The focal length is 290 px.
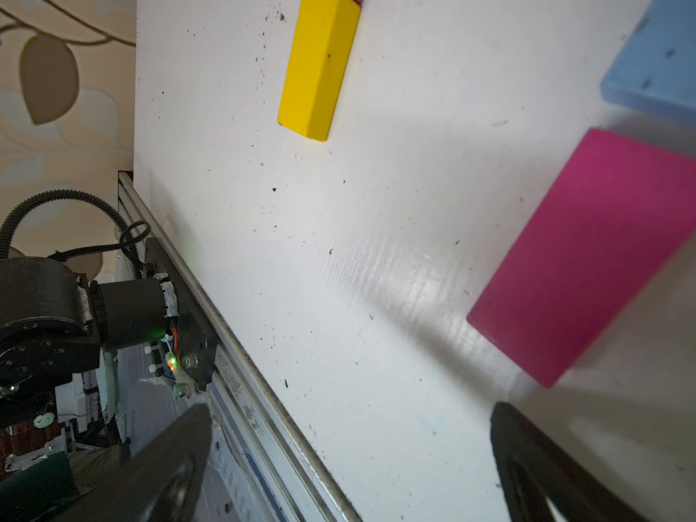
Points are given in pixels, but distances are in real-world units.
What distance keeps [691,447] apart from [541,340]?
40 mm

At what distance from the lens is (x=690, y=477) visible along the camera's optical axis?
0.074 metres

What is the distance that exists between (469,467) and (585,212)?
0.311 ft

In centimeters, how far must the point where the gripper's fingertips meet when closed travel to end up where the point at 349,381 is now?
5.7

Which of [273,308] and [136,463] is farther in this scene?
[273,308]

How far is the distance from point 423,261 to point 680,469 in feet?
0.280

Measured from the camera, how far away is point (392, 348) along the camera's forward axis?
133mm

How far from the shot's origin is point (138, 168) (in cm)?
40.3

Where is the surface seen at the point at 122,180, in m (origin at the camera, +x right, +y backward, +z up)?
(-0.368, -0.473, 0.122)

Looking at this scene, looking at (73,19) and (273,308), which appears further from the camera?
(73,19)

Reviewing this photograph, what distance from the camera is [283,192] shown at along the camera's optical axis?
0.581ft

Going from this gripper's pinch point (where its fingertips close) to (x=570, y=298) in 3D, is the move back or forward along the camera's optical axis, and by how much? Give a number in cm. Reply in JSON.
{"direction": "back", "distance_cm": 1.9}

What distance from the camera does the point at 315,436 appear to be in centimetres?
17.6

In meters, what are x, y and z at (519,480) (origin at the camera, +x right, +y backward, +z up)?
(0.049, -0.085, -0.059)

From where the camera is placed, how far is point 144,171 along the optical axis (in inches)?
15.18

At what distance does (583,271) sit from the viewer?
0.075 metres

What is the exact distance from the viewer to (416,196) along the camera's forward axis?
0.389 feet

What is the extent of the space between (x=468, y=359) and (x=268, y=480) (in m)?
0.183

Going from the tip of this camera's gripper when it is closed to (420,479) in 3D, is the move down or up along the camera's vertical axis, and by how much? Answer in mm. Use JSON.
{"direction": "down", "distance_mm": 39}

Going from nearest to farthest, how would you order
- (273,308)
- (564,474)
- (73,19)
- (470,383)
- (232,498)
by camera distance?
1. (564,474)
2. (470,383)
3. (273,308)
4. (232,498)
5. (73,19)

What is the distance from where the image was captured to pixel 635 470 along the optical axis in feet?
0.267

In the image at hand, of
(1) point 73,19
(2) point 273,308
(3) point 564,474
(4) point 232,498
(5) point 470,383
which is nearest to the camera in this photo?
(3) point 564,474

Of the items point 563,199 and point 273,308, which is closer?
point 563,199

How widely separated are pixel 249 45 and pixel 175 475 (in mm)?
217

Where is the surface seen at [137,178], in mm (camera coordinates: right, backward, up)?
(-298, -411, 109)

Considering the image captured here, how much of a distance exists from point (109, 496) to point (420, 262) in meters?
0.109

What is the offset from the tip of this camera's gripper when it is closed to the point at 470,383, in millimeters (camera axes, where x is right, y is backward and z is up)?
(45, -14, 6)
